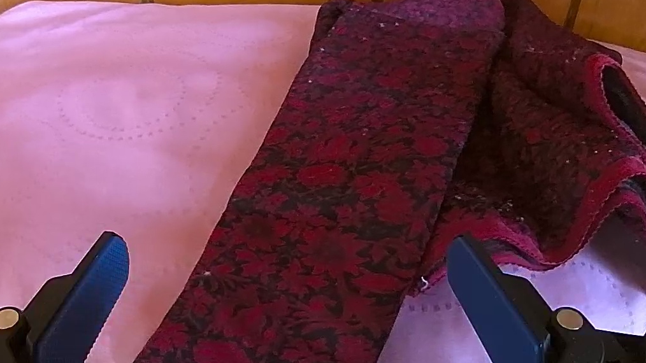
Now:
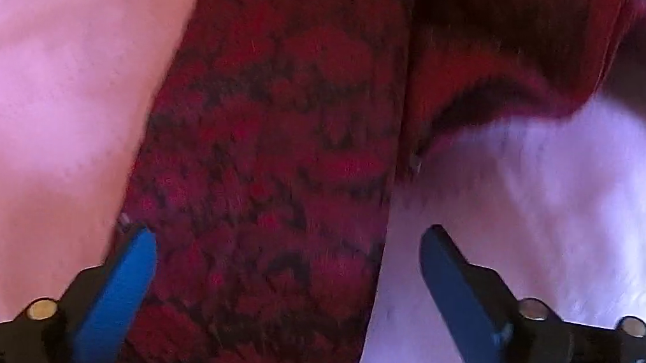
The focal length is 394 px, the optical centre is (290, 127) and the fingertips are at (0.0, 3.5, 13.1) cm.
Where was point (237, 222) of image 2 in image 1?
[294, 300]
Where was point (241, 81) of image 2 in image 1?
[315, 196]
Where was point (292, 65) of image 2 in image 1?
[357, 196]
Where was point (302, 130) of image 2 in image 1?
[353, 249]
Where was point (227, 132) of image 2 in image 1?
[298, 234]
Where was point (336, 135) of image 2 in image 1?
[375, 257]
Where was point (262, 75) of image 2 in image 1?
[333, 197]
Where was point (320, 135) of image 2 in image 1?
[364, 255]
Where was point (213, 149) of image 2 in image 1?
[285, 243]
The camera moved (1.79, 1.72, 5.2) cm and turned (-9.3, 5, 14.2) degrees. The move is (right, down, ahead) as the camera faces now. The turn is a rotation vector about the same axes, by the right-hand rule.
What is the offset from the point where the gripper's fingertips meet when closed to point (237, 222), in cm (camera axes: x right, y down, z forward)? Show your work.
Match in image 1: (294, 300)
Lens distortion: small
With the camera's turn undone = (294, 300) rotated by (9.3, -5, -14.2) degrees = (293, 227)
Parallax in x = 293 - 237 = 56 px
Pixels from centre = 293 - 290 = 3 px
Depth = (focal length × move right - pixels from centre × move ahead) / parallax = (394 × 1.79 - 3 × 5.2) / 56 = (705.26 - 15.6) / 56 = 689.66 / 56 = 12.3 cm
Right of the camera = (x - centre x) × depth / focal length = (237 - 290) × 12.3 / 394 = -1.7 cm
Down from the camera = (y - centre y) × depth / focal length = (222 - 127) × 12.3 / 394 = 3.0 cm
Offset = (right, down, depth) - fingertips = (-1.7, 3.0, 12.3) - (0.0, 3.5, 13.1) = (-1.7, -0.5, -0.8) cm
Between the fingers? yes
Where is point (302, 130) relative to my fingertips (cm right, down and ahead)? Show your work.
Match in image 1: (353, 249)
Lens distortion: too large to triangulate
Depth ≈ 15.1 cm
Right of the camera = (x - centre x) × depth / focal length = (302 - 290) × 15.1 / 394 = 0.5 cm
Down from the camera = (y - centre y) × depth / focal length = (130 - 127) × 15.1 / 394 = 0.1 cm
Offset = (right, down, depth) - fingertips = (0.5, 0.1, 15.1) - (0.0, 3.5, 13.1) = (0.5, -3.4, 2.0) cm
Between the fingers? no
